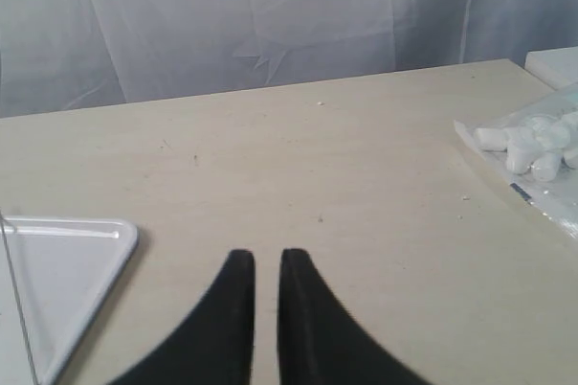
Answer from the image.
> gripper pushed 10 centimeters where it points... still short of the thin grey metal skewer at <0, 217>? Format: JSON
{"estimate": true}
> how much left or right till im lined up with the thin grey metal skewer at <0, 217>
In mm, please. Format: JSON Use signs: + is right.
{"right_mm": -261}
